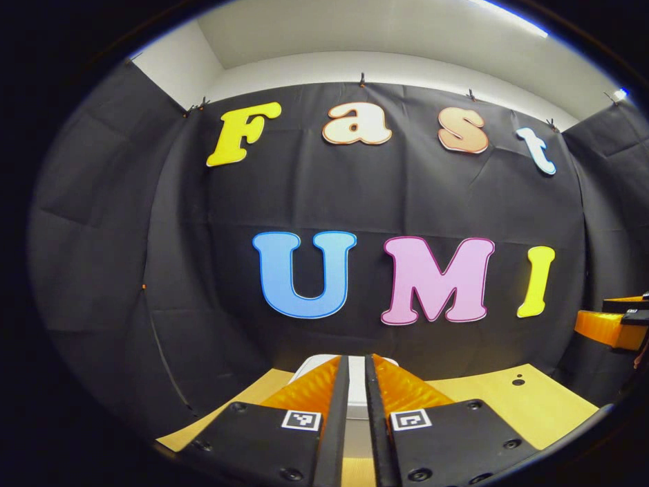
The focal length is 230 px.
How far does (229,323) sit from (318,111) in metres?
0.983

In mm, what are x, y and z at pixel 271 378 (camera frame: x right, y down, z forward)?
(-235, 598, 708)

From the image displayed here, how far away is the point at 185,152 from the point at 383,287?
998 mm

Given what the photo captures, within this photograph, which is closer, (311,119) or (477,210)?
(477,210)

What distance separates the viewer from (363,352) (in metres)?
0.657

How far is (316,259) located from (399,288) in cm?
27.1

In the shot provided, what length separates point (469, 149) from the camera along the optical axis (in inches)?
23.95

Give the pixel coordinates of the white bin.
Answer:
(355, 384)

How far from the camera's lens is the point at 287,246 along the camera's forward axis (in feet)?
2.245

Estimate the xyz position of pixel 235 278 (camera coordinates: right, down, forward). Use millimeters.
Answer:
(-315, 134, 722)

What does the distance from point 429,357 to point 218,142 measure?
1.252m

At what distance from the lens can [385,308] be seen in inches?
24.99

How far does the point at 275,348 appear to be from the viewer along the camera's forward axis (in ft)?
2.409

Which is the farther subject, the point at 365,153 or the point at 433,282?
the point at 365,153

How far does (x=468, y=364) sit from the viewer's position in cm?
57.7

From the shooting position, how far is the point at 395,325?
0.630 metres

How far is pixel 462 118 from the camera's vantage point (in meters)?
0.619
